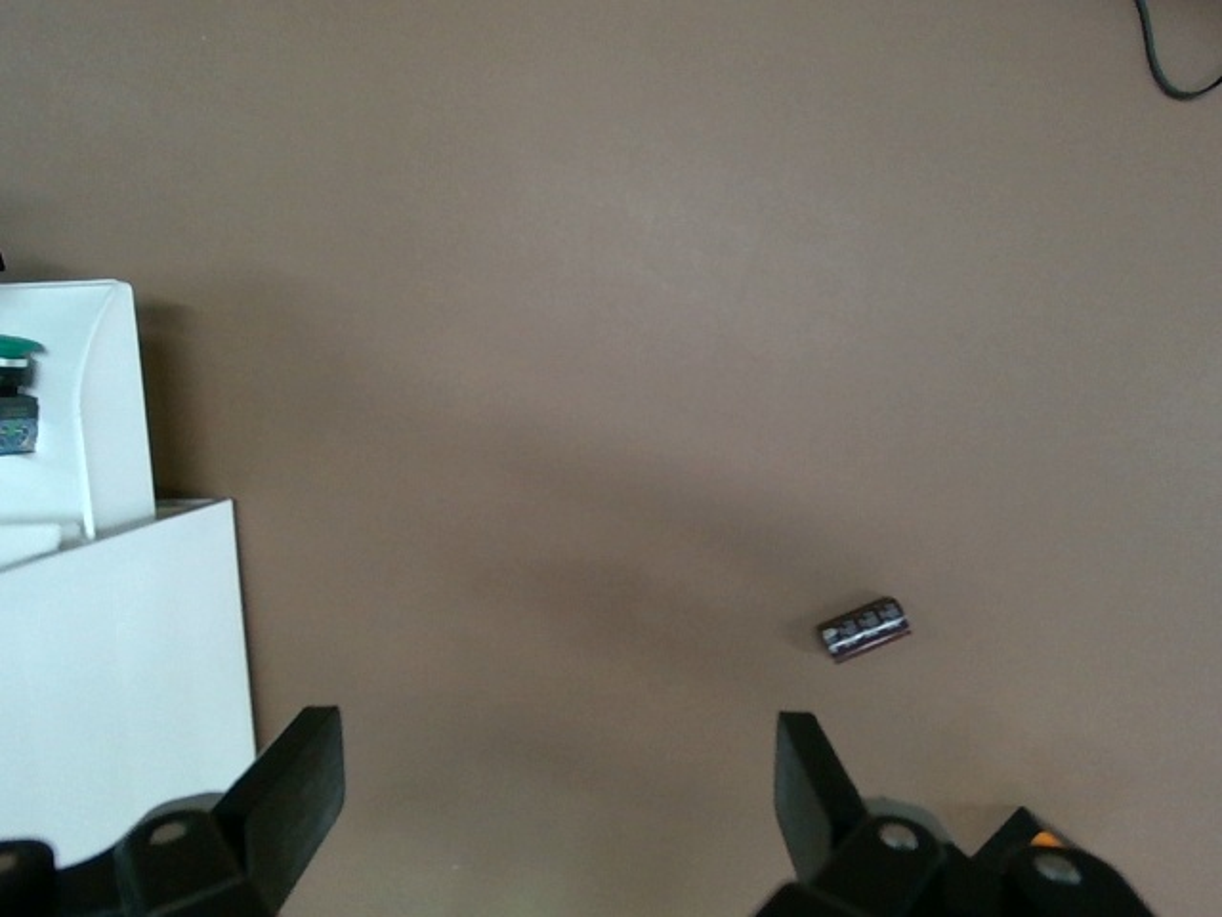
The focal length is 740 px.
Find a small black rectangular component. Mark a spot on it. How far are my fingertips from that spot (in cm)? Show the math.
Where the fingertips would meet: at (567, 730), depth ≈ 16.4 cm
Small black rectangular component: at (871, 625), depth ≈ 54.5 cm
Forward = object depth - fingertip depth = 54.5 - 16.4 = 38.1 cm
Right of the fingertips ≈ 20.0 cm
Down from the fingertips ≈ 6.2 cm
Straight-line distance = √(forward² + right² + down²) = √(38.1² + 20.0² + 6.2²) = 43.5 cm
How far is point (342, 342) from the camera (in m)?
0.565
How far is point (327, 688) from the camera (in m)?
0.610
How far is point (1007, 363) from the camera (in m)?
0.530
